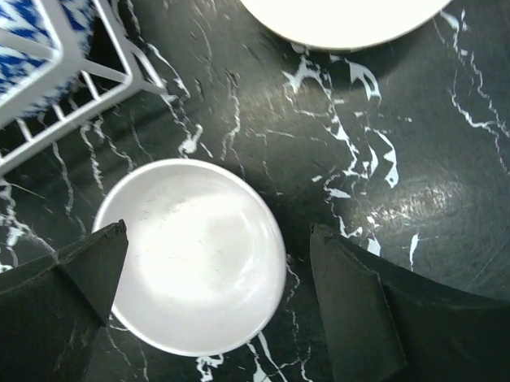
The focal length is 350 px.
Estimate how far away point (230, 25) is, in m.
0.222
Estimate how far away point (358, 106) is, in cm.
21.3
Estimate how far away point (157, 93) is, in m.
0.238
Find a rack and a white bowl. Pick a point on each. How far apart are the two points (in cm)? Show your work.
Rack: at (67, 64), depth ≈ 13.7 cm
White bowl: at (203, 276), depth ≈ 23.3 cm
Offset in the image plane ≈ 11.5 cm
Depth offset = 23.3 - 13.7 = 9.6 cm
Total distance = sqrt(offset in the image plane^2 + depth offset^2) = sqrt(11.5^2 + 9.6^2) = 15.0 cm
